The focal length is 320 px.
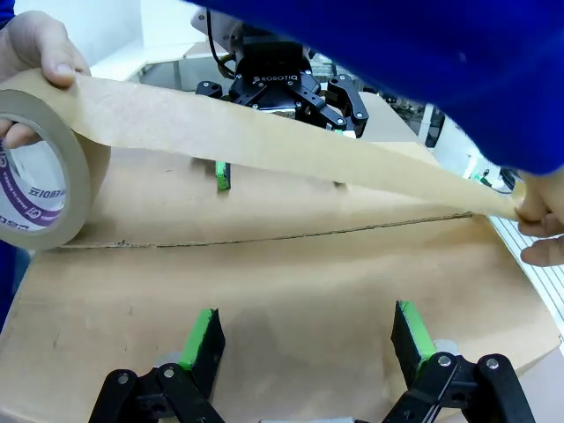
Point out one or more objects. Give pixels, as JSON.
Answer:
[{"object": "tape roll", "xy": [40, 181]}]

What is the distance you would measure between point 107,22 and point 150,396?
2666mm

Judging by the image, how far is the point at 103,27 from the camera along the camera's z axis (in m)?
1.82

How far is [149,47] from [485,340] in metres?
2.06

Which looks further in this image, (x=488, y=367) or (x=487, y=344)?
(x=487, y=344)

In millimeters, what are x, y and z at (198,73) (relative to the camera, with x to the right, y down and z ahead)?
(-727, -1245, 2535)

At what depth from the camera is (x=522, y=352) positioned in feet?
0.46

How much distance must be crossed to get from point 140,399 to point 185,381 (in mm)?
17

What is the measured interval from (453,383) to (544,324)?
13.8cm

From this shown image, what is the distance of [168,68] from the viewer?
2.28 m

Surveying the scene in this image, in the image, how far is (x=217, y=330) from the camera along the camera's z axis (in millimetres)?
142

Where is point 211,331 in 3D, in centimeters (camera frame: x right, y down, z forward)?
(-3.0, 4.9, 12.8)

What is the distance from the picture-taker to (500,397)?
66 mm

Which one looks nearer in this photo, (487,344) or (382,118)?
(487,344)

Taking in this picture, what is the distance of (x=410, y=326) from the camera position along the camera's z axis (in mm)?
114

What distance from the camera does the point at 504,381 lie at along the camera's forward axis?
0.236 feet

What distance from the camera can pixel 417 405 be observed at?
0.07 metres
